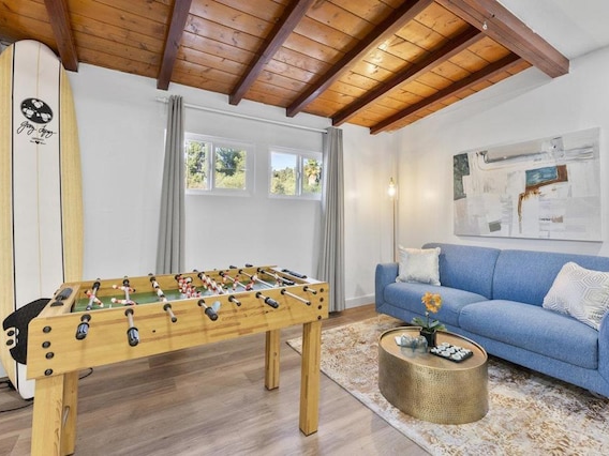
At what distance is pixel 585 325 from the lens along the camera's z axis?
2.04m

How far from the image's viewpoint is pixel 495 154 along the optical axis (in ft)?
10.7

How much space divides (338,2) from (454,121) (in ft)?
7.50

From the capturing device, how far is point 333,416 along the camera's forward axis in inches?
73.7

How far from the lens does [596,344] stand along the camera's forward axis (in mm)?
1871

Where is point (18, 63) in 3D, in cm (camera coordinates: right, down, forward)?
(-207, -119, 225)

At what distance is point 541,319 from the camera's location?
2178 mm

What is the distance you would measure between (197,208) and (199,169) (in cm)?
42

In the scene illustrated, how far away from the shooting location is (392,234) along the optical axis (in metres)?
4.55

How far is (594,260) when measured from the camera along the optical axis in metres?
2.42

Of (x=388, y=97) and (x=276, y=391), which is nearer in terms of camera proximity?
(x=276, y=391)

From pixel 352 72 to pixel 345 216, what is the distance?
1.80m

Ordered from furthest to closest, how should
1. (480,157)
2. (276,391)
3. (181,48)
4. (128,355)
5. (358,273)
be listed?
1. (358,273)
2. (480,157)
3. (181,48)
4. (276,391)
5. (128,355)

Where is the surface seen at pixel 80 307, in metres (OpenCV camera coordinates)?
(-1.13, 0.40, 1.56)

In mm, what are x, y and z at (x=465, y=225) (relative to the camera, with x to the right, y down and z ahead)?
(1889, -32, 3536)

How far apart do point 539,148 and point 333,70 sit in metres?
2.12

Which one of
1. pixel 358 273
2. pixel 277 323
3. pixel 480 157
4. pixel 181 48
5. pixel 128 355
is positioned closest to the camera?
pixel 128 355

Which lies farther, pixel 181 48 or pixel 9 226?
pixel 181 48

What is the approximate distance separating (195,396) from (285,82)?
2891 mm

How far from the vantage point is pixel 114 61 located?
8.81ft

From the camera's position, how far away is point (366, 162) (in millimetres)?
4309

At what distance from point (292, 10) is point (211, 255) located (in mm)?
2306

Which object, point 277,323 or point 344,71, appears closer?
point 277,323
